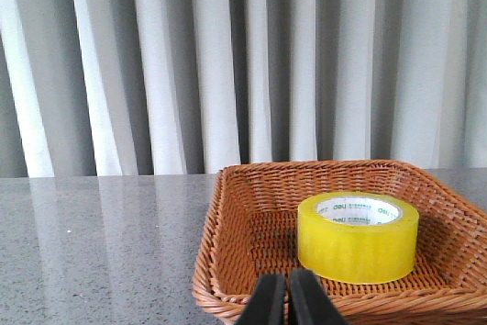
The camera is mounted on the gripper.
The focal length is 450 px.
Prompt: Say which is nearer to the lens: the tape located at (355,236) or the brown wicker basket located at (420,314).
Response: brown wicker basket

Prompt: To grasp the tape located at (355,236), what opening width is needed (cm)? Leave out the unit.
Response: 10.5

